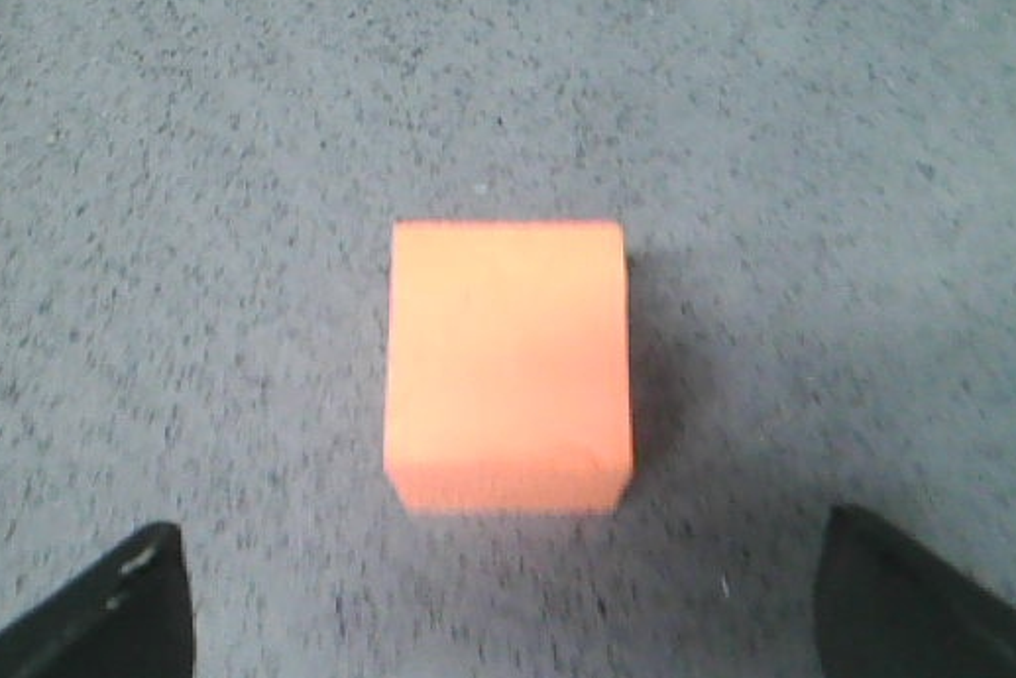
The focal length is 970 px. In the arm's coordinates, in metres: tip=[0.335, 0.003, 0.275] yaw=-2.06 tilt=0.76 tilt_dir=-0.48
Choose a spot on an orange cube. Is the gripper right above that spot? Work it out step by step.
Orange cube: pixel (509, 311)
Going straight down, the gripper lands at: (530, 670)
Offset right in the picture ≈ -0.003 m
Offset up in the picture ≈ 0.080 m
Picture right, in the arm's axes = (cos(yaw), sin(yaw)) = (cos(-2.06), sin(-2.06)) = (-0.470, -0.883)
Picture up, in the arm's axes = (-sin(yaw), cos(yaw)) = (0.883, -0.470)
Move = offset right · picture right + offset up · picture up = -0.003 · (-0.470, -0.883) + 0.080 · (0.883, -0.470) = (0.072, -0.035) m
Target = tip + move = (0.335, 0.003) + (0.072, -0.035) = (0.407, -0.032) m
Length of the move = √(0.072² + (-0.035)²) = 0.080 m
Lined up (within 0.02 m)? 0.080 ≥ 0.02, so no
